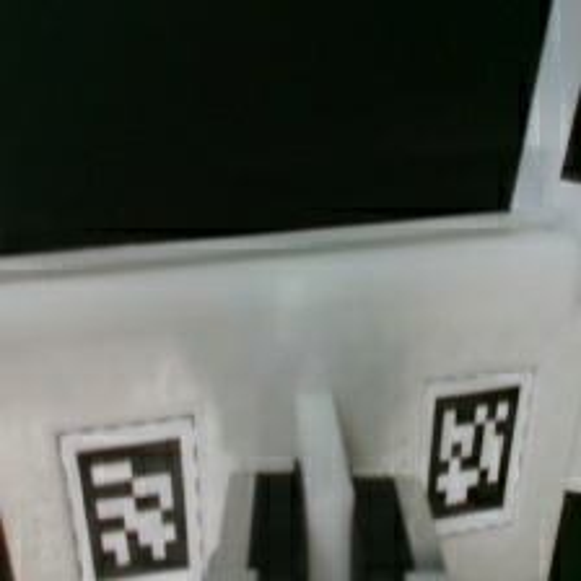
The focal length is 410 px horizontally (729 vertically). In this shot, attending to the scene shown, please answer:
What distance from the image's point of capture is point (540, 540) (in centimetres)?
10.3

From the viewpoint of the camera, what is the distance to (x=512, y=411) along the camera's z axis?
92 millimetres

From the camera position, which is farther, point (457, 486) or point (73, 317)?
point (457, 486)

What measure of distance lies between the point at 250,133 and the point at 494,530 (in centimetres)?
7.8

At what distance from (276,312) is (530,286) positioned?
0.053 m

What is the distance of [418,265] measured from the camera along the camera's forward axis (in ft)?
0.266

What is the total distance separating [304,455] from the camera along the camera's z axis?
0.221 ft

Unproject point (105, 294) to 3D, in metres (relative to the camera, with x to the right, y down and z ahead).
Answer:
(-0.034, 0.001, 0.075)

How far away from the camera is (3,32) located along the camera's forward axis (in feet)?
0.239

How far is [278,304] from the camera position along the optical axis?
0.257 feet

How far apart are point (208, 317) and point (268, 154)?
0.074 ft

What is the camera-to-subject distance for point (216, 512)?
0.288 feet

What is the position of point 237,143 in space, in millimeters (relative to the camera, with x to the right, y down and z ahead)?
(-12, -16, 83)

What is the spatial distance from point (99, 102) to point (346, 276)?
0.050 meters

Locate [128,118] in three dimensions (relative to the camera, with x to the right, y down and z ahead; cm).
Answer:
(-3.2, -1.8, 7.9)

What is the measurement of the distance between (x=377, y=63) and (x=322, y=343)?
34mm

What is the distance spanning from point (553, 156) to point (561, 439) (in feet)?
0.121

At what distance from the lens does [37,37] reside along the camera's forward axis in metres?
0.074

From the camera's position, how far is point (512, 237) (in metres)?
0.084
